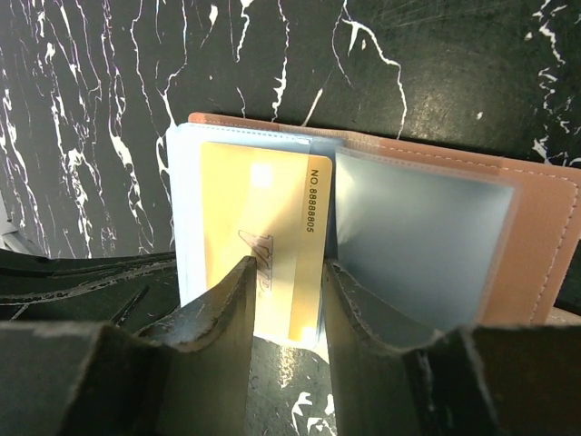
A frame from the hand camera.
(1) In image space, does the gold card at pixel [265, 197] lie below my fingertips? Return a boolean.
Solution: False.
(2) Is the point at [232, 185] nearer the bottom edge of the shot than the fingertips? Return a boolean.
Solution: False.
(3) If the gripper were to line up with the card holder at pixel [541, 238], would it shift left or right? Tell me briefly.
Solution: Hmm, right.
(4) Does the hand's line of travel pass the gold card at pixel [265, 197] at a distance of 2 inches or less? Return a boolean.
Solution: True
